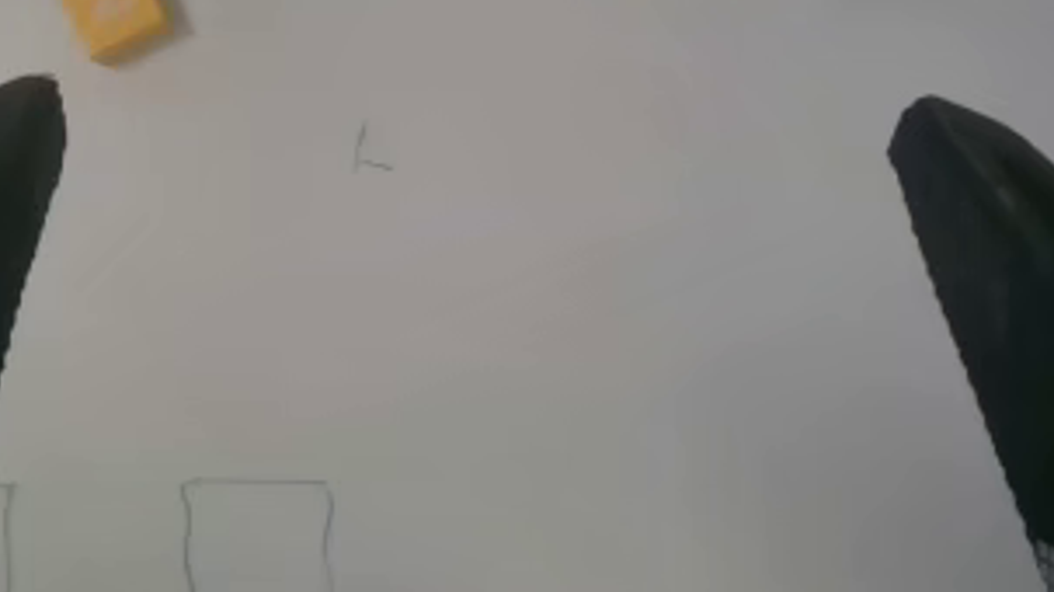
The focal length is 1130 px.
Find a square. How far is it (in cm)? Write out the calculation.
Position in the image: (262, 520)
Opposite edges: (187, 557), (330, 553)
Apparent size = √((330 − 187)² + (557 − 553)²) = 143 px
Physical size ≈ 4.8 cm
Distance = focal length × physical size / apparent size = 1130 × 4.8 / 143 = 37.9 cm
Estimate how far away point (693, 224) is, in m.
0.375
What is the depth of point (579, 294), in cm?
37.6
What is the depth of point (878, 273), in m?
0.370
